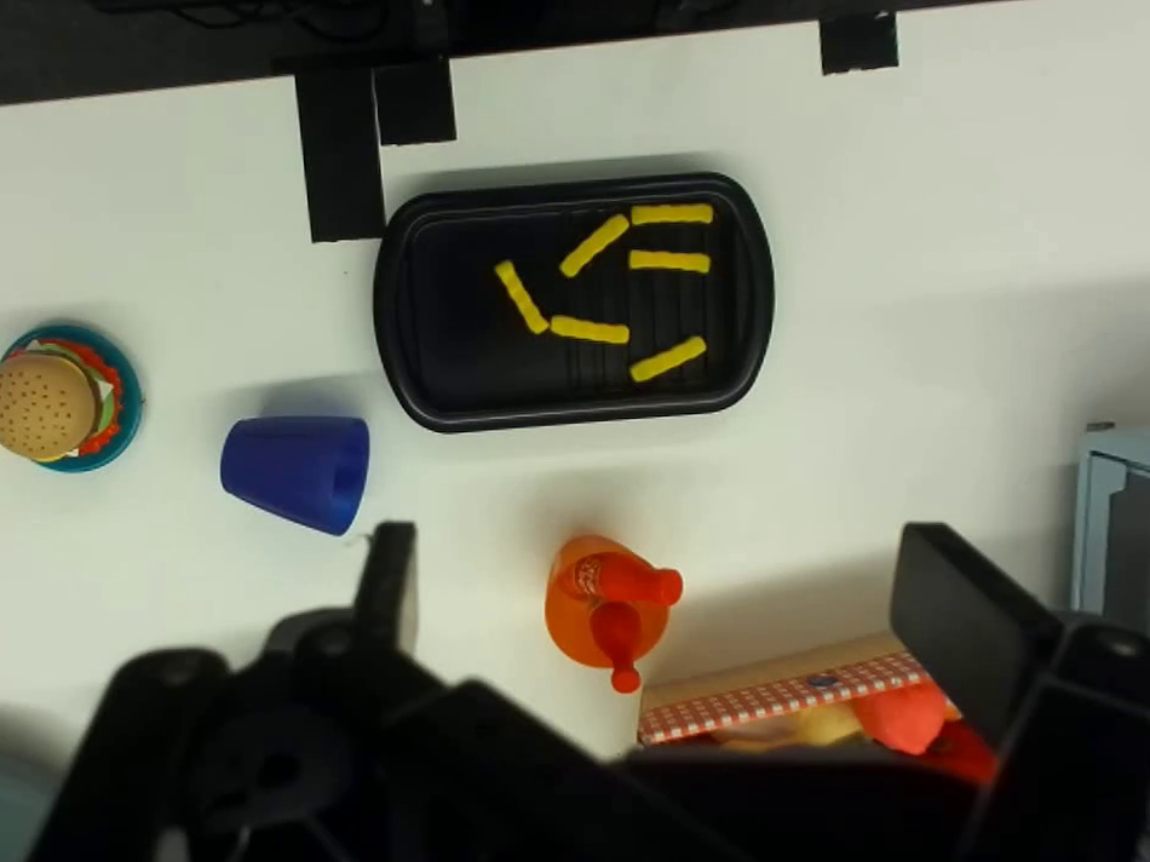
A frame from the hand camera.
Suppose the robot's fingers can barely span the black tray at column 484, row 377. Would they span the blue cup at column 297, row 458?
yes

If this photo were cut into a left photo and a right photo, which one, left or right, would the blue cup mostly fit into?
left

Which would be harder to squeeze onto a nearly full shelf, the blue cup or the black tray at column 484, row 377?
the black tray

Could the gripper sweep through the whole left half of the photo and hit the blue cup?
yes

